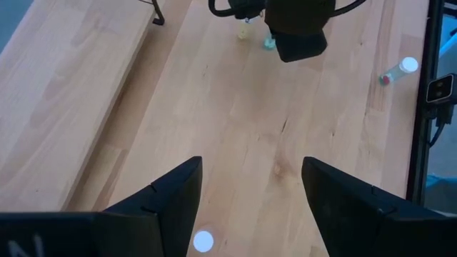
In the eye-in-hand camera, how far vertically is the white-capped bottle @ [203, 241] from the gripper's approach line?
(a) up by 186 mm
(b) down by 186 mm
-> (b) down by 186 mm
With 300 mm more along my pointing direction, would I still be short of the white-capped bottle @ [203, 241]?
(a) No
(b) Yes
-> (a) No
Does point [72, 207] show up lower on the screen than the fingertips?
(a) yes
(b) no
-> (a) yes
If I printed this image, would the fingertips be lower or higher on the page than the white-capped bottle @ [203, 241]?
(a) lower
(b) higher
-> (b) higher
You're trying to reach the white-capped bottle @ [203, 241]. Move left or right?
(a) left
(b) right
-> (a) left
